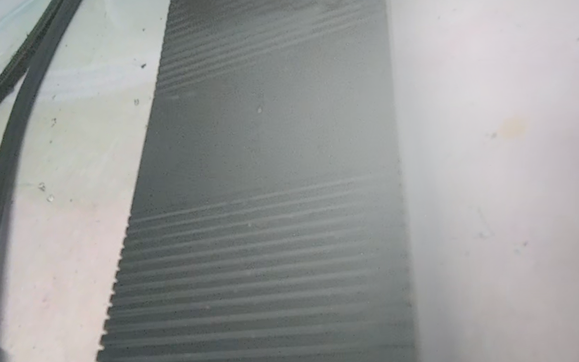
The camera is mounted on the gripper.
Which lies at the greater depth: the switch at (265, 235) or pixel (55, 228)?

pixel (55, 228)

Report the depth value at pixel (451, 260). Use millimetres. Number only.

116

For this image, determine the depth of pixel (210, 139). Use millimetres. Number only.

130

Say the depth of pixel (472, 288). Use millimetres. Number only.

111

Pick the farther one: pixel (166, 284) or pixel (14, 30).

pixel (14, 30)

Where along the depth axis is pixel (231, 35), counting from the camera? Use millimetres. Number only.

150

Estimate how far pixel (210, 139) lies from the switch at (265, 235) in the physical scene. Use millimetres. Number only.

36

